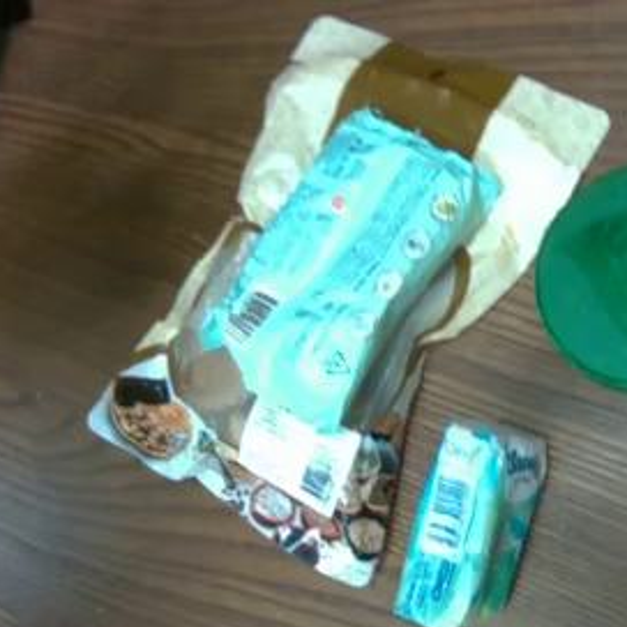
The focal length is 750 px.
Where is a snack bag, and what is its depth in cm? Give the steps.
Pixel: (231, 418)
Edge pixels: (226, 503), (459, 63)
Size in the image = √((459 − 226)² + (503 − 63)²) = 498 px
Real size ≈ 21.6 cm
Depth = focal length × real size ÷ size in the image = 750 × 21.6 ÷ 498 = 32.5 cm
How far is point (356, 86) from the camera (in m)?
0.33
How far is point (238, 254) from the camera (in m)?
0.33
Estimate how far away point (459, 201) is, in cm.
29.3
